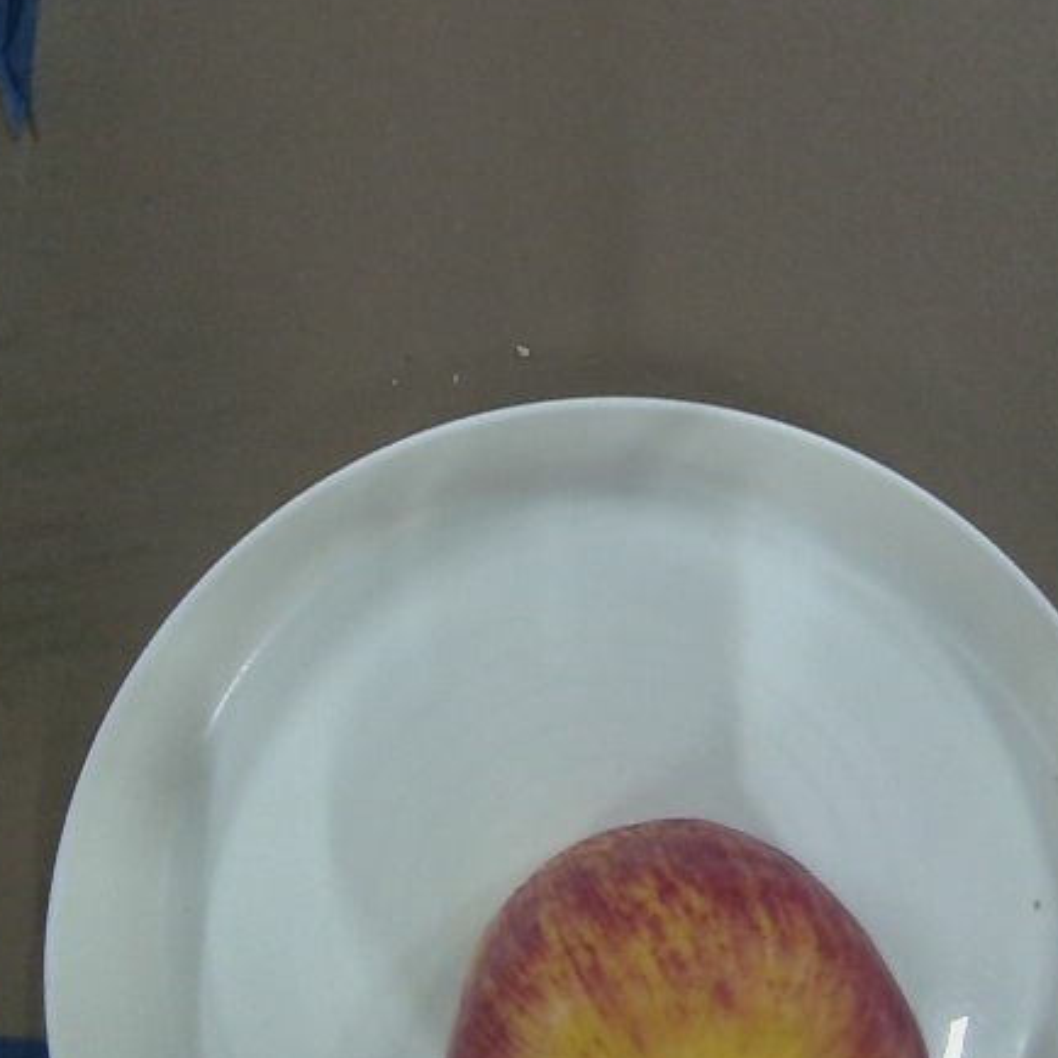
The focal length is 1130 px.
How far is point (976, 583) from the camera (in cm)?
19.1
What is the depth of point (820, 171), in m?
0.211
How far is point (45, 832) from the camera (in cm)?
20.2
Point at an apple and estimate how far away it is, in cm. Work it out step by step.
Location: (671, 956)
Edge pixels: (476, 955), (878, 955)
Size in pixels = 878 - 476 = 402 px
Actual size ~ 5.6 cm
Depth = focal length * actual size / size in pixels = 1130 * 5.6 / 402 = 15.7 cm
